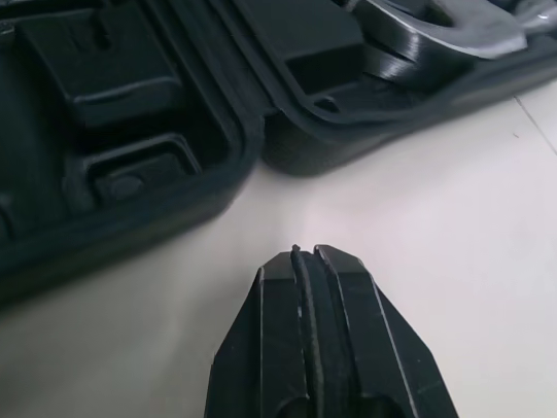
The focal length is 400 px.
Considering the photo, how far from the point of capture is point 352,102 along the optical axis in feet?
0.45

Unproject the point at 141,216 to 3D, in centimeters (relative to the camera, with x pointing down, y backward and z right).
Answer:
(0.2, -8.5, -2.9)

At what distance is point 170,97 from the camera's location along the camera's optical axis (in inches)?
4.32

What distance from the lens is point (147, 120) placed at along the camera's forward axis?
10.9cm

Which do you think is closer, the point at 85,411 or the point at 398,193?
the point at 85,411

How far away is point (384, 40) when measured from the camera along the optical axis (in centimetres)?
14.3

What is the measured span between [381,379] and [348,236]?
0.07m

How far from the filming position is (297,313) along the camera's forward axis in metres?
0.07

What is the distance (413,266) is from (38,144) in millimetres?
113

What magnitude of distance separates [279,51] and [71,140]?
63 millimetres

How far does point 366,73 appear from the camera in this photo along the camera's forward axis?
14.4cm

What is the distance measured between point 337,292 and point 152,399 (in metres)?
0.05

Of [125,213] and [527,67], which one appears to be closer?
[125,213]

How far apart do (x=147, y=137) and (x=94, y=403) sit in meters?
0.07

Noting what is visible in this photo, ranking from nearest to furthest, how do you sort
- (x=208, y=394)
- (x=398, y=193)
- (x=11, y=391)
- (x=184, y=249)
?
(x=208, y=394) < (x=11, y=391) < (x=184, y=249) < (x=398, y=193)

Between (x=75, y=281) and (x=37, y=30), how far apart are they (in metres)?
0.07

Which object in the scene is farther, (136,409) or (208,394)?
(136,409)

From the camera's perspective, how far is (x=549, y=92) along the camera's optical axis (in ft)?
0.68

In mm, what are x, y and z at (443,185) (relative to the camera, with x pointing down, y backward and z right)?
(-9, -152, 62)

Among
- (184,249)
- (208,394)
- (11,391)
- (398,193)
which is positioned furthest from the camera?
(398,193)

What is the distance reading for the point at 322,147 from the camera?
111mm

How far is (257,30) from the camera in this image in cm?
11.9

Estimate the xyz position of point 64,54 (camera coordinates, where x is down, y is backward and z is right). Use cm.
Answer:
(-3.9, -10.4, -5.4)
